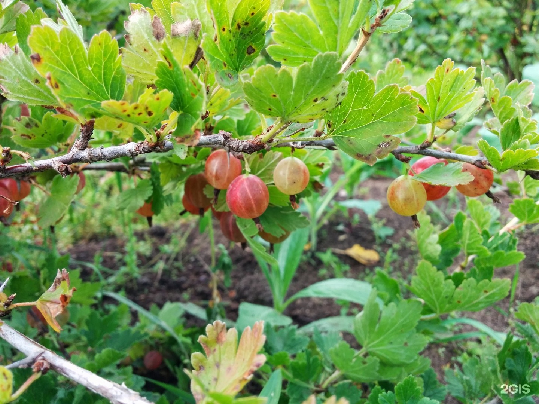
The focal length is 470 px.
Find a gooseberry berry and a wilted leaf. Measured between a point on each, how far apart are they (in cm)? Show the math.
Gooseberry berry: at (428, 187), depth ~ 21.1 cm
Wilted leaf: at (55, 299), depth ~ 16.8 cm
Difference across the image ~ 15.5 cm
Depth difference = 21.1 - 16.8 = 4.3 cm
Total distance = sqrt(difference across the image**2 + depth difference**2) = sqrt(15.5**2 + 4.3**2) = 16.1 cm
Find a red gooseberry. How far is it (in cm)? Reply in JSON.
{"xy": [247, 196], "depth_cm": 19.7}
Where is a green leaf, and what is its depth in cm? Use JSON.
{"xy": [297, 89], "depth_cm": 15.8}
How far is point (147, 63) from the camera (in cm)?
17.3
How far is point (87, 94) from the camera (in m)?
0.163
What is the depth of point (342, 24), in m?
0.157
